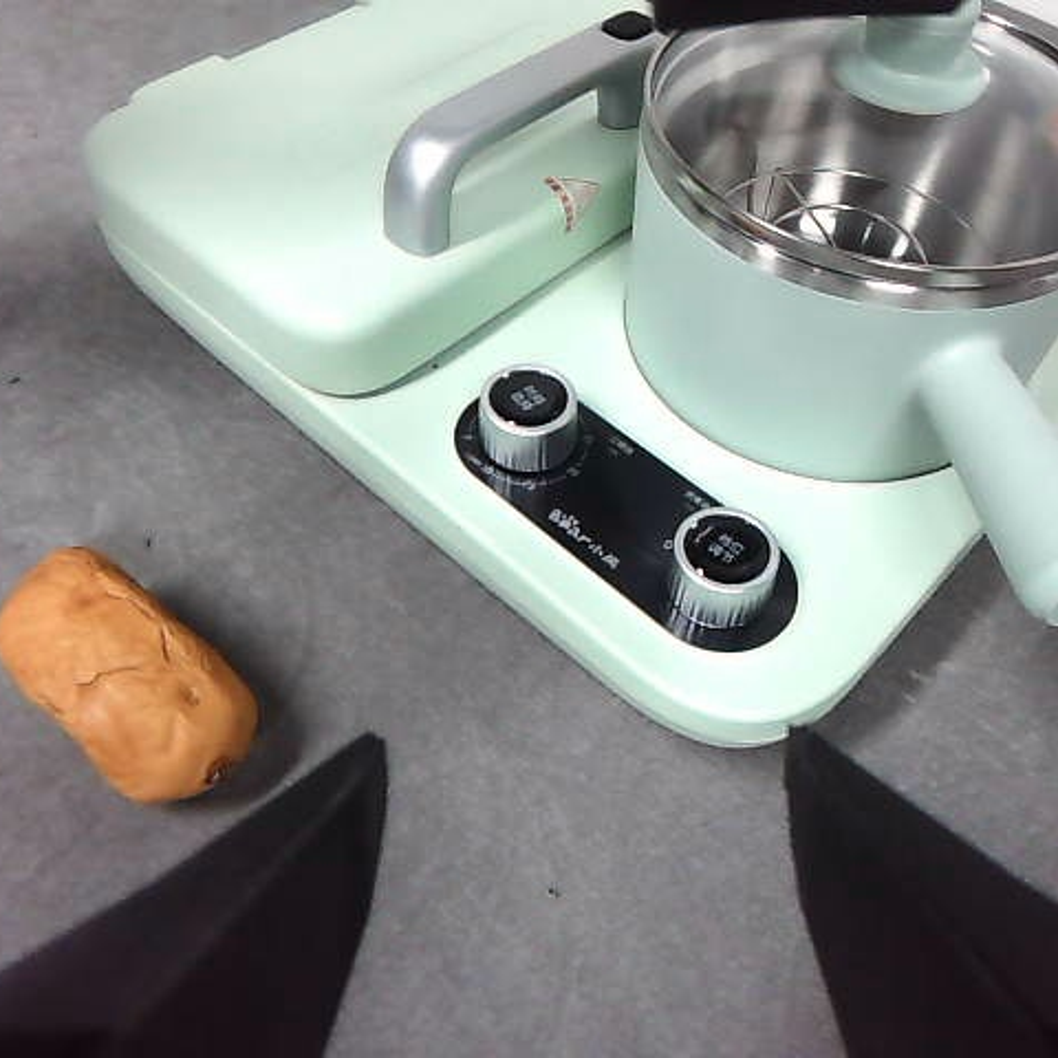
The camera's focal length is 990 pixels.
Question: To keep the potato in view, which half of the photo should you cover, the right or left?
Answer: Right.

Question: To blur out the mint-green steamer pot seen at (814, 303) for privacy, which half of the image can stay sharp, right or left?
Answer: Left.

